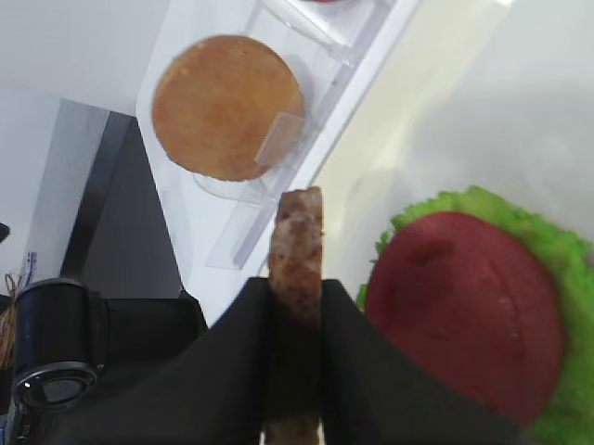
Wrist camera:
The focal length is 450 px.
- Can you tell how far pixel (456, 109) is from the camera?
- 21.0cm
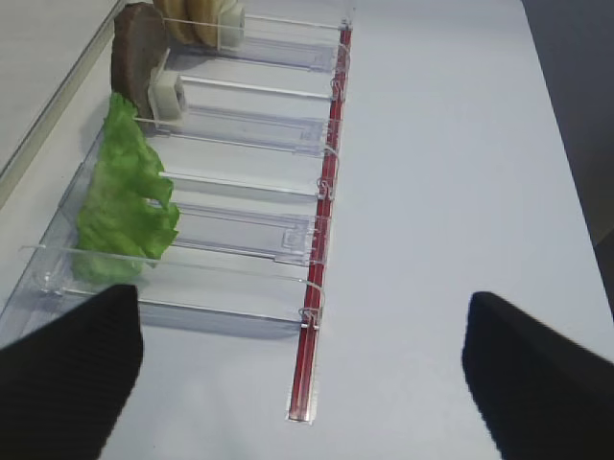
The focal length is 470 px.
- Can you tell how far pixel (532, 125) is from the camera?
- 42.8cm
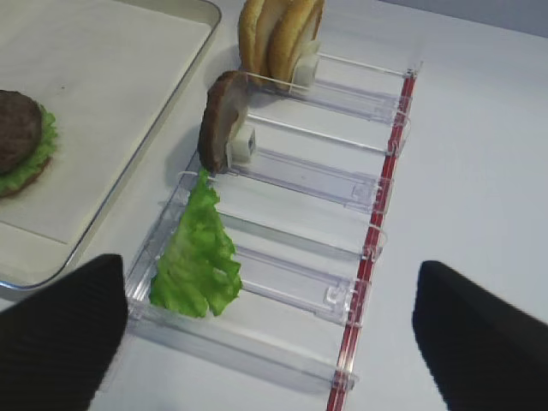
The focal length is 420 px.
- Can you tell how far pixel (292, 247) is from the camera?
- 36.1cm
